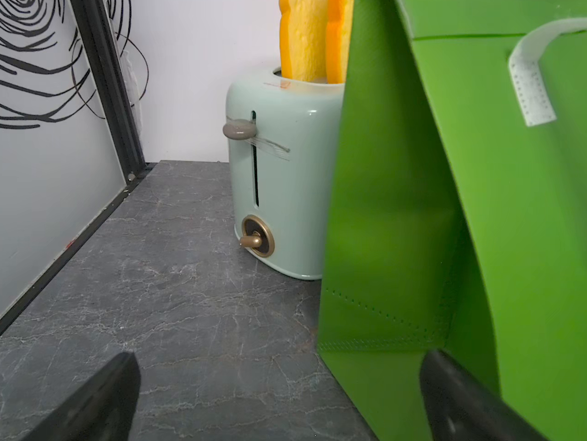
Q1. The gripper needs to line up with the bag at 502,197; what side-to-side move does that take (mm)? Write numbers in words.
A1. Seventy-five millimetres to the right.

Q2. What's the forward offset of the bag at 502,197 from the fingertips along the tool axis (mm)? Write numbers in words.
A2. Twenty-nine millimetres.

Q3. For the tool to point directly at the bag at 502,197, does it move up or down in the camera picture?
A3. Up.

